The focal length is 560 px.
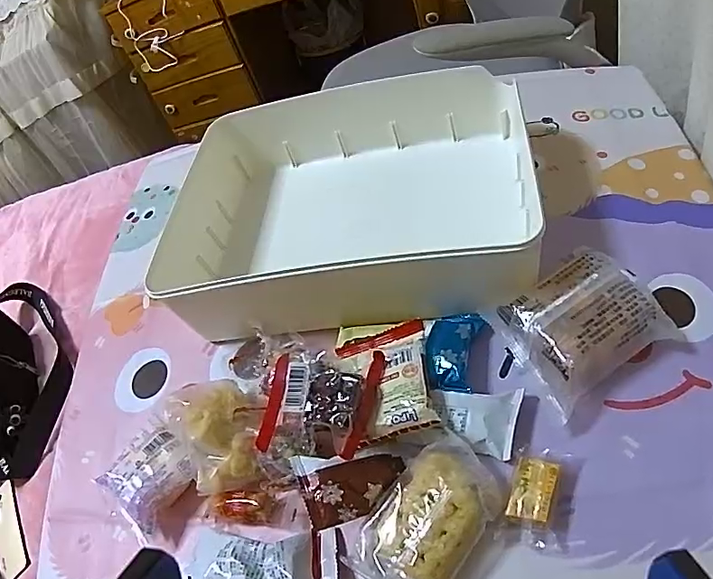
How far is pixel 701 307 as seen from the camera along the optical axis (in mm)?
369

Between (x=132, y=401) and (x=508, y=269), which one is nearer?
(x=508, y=269)

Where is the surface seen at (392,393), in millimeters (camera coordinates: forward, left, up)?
(358, -24, -68)

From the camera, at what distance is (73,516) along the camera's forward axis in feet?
1.375

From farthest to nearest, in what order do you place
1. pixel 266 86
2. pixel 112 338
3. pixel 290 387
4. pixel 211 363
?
pixel 266 86, pixel 112 338, pixel 211 363, pixel 290 387

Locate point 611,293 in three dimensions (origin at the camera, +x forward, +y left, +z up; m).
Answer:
(0.347, -0.171, 0.002)

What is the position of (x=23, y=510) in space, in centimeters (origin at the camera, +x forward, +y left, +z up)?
(60.2, 45.8, -26.8)

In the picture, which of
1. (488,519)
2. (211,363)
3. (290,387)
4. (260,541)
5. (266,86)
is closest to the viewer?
(488,519)

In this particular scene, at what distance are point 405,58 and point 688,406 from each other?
3.129 feet

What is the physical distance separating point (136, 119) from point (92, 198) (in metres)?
0.753

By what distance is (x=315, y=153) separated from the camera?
0.590m

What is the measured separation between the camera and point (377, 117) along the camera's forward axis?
548 millimetres

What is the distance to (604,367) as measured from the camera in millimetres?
337

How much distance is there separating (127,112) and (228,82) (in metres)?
0.342

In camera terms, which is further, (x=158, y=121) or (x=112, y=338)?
(x=158, y=121)

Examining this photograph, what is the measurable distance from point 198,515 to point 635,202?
0.454 metres

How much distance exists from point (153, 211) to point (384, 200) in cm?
30.1

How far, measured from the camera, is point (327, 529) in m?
0.343

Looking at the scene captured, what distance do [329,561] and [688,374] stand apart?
28.3 cm

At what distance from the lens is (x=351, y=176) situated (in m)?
0.566

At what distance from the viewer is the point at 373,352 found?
0.377m

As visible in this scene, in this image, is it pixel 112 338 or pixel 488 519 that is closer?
pixel 488 519

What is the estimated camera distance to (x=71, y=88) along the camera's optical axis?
4.564ft
